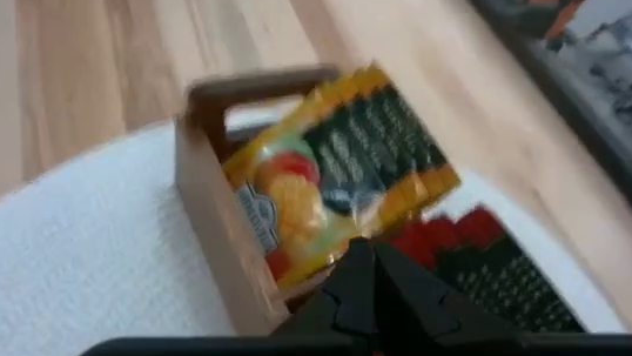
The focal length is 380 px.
Between pixel (372, 37) and pixel (115, 62), how far is it (centimetres)? Leave out the unit.
=> 19.1
Give me the range from the camera to pixel (115, 62). [centimetres] Leave out the unit.
=> 21.9
Does pixel (150, 34) appear closer to the camera than pixel (407, 269) in this picture?
=> No.
